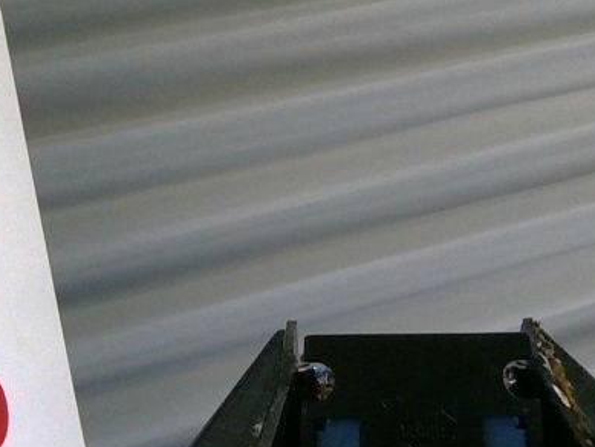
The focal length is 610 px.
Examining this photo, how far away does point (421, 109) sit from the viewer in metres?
0.95

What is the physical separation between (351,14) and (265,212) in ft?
1.11

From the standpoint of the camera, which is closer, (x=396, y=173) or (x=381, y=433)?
(x=381, y=433)

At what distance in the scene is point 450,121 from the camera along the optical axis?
95.5cm

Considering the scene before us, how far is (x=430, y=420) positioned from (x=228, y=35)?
915 millimetres

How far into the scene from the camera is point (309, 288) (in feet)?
2.99

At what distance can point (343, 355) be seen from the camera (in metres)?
0.08

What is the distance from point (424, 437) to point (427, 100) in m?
0.92

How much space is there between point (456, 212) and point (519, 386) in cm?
88.8

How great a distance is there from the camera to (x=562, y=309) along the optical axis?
0.95m

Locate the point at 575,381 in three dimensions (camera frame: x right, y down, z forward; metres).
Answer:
(0.037, 0.021, 0.079)

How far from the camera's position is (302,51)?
941 millimetres

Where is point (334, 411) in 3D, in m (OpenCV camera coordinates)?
(0.005, 0.025, 0.081)

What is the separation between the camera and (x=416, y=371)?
8.3 cm

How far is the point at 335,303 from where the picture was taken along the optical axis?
913 millimetres

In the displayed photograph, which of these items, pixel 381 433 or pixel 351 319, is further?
pixel 351 319

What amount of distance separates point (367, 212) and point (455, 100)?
231 mm

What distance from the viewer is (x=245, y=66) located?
93.1cm

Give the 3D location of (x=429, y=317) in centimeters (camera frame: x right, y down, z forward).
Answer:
(20.2, 14.4, 92.4)

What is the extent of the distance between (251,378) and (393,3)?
0.97 m
